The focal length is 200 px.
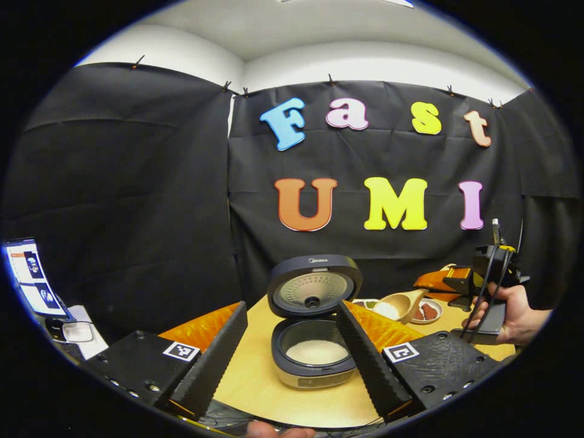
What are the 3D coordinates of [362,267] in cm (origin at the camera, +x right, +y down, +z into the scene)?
(35.0, 27.4, 89.8)

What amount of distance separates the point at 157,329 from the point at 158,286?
0.278 metres

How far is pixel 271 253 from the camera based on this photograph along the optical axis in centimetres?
103.4

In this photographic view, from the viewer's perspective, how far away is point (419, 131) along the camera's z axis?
759 millimetres

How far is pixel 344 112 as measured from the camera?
86.4 centimetres

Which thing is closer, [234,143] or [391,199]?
[391,199]

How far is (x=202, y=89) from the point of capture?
76.7cm

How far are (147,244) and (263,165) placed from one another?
74.3cm

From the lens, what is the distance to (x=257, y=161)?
102.1cm

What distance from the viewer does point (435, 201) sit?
77.0cm

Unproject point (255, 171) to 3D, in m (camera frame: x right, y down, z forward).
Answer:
(-0.200, -0.298, 1.025)

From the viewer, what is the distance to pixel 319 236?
968 millimetres

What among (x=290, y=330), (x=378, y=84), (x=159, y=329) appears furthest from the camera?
(x=378, y=84)

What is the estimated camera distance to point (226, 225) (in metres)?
1.033

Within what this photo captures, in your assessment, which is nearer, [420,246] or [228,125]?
[420,246]

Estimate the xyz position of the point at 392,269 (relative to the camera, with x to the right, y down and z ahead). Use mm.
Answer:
(498, 284, 849)

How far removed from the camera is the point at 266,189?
1023 mm

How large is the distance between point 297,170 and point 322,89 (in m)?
0.593

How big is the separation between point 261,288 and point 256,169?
30.64 inches

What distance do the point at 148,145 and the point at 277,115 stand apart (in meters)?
0.709

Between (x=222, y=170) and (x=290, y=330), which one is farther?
(x=222, y=170)

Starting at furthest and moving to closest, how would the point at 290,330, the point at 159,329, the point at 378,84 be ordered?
the point at 378,84
the point at 159,329
the point at 290,330

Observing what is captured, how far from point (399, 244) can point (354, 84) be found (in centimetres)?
103.7
